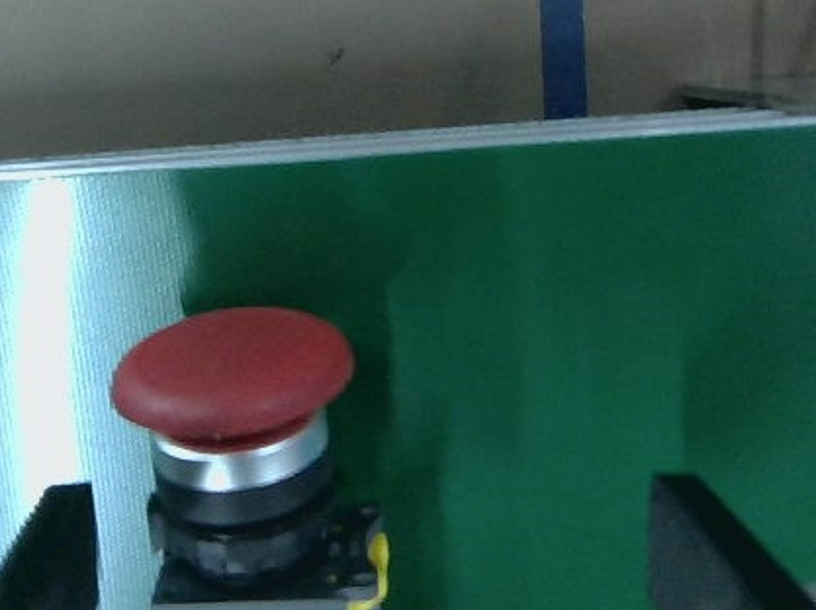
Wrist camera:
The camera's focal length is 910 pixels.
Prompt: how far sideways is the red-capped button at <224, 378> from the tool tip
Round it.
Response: 1in left

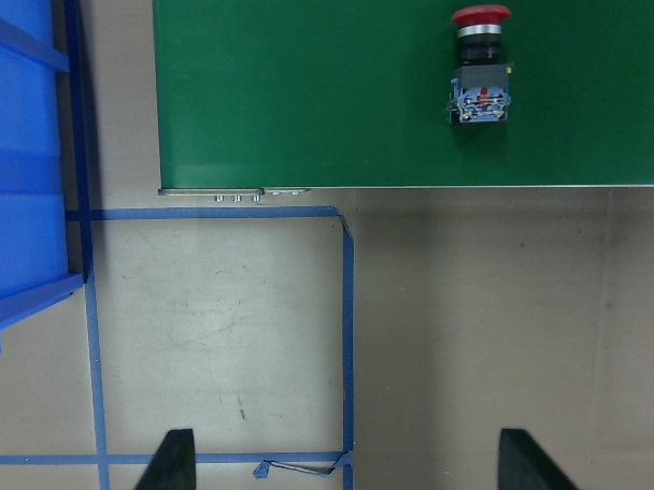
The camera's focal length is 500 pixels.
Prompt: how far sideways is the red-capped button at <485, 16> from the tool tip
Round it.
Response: 4in right

